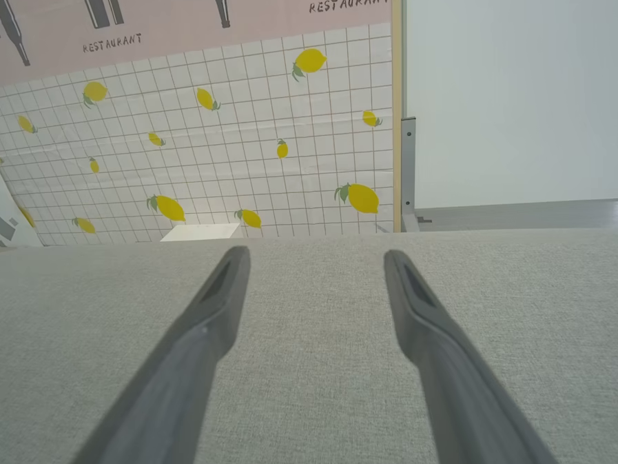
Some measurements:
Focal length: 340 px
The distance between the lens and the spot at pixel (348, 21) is 729 mm.
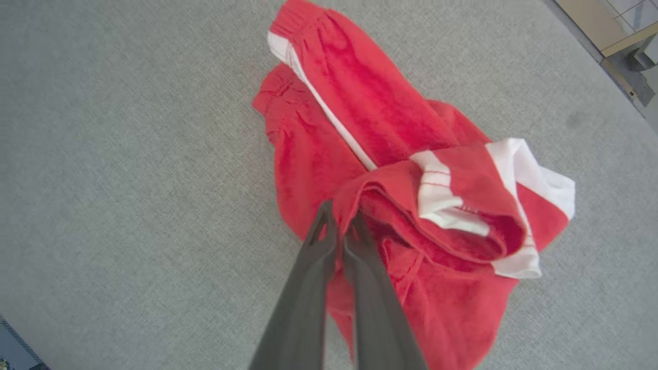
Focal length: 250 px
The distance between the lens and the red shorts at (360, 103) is 125 mm.
